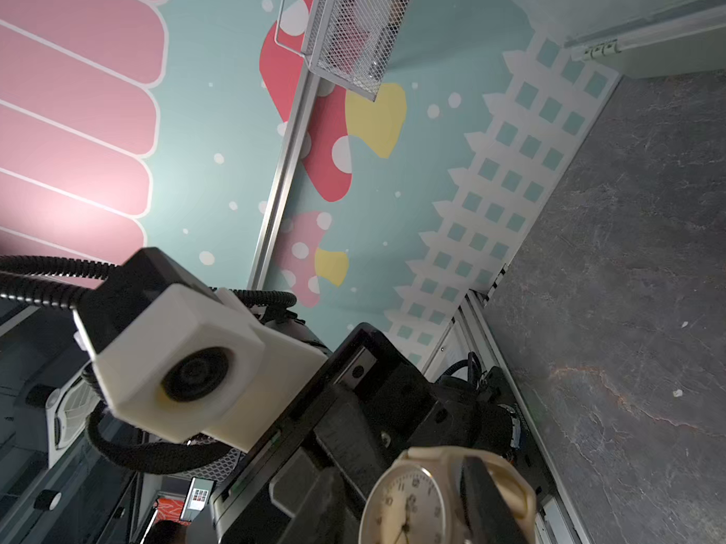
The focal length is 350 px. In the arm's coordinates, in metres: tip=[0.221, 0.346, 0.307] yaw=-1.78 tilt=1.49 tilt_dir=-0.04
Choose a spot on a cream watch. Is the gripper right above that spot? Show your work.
Cream watch: pixel (413, 529)
Where the gripper would land: (398, 494)
Error right in the picture ≈ 0.006 m
Error up in the picture ≈ -0.010 m
Picture right, in the arm's axes = (cos(yaw), sin(yaw)) = (cos(-1.78), sin(-1.78)) = (-0.208, -0.978)
Picture up, in the arm's axes = (-sin(yaw), cos(yaw)) = (0.978, -0.208)
Move = error right * picture right + error up * picture up = 0.006 * (-0.208, -0.978) + (-0.010) * (0.978, -0.208) = (-0.011, -0.004) m
Target = tip + move = (0.221, 0.346) + (-0.011, -0.004) = (0.210, 0.342) m
Length of the move = sqrt((-0.011)^2 + (-0.004)^2) = 0.012 m
Lined up (within 0.02 m)? 0.012 < 0.02, so yes
